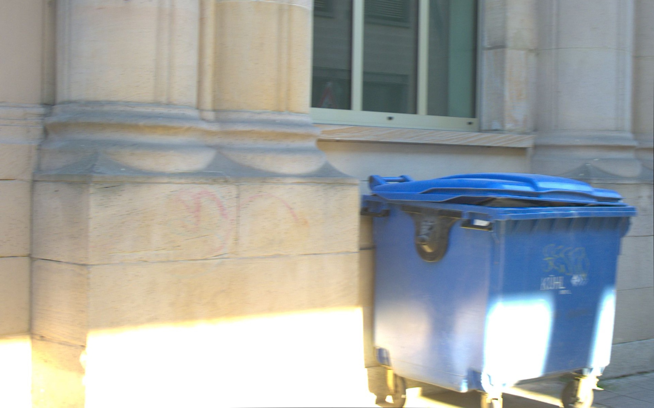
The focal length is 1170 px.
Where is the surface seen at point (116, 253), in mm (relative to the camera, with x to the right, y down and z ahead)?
(-896, 230, 5021)

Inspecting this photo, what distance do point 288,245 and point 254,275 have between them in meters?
0.24

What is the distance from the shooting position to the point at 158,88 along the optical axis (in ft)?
17.2

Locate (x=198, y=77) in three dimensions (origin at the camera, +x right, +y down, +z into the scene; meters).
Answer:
(-0.59, -0.57, 5.44)

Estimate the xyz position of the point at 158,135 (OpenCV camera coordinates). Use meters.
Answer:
(-0.74, -0.29, 5.23)

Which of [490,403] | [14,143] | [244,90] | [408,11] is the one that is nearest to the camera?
[14,143]

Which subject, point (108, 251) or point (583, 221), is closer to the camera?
point (108, 251)

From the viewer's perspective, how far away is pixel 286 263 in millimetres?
5628

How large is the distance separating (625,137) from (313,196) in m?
2.85

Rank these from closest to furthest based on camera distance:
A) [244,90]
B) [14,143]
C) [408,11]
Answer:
1. [14,143]
2. [244,90]
3. [408,11]

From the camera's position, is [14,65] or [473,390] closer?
[14,65]

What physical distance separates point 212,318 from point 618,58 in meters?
3.67

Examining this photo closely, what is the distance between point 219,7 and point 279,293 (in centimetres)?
141

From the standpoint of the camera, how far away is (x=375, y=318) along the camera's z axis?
21.7ft

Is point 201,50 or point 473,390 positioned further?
point 473,390

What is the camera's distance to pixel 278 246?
5.63 m

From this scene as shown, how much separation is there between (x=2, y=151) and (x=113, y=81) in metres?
0.59

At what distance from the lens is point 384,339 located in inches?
259

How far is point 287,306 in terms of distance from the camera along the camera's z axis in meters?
5.64

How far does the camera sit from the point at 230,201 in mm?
5414

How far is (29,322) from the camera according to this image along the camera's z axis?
17.3 ft

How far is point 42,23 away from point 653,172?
4447 millimetres

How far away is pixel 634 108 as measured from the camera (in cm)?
774
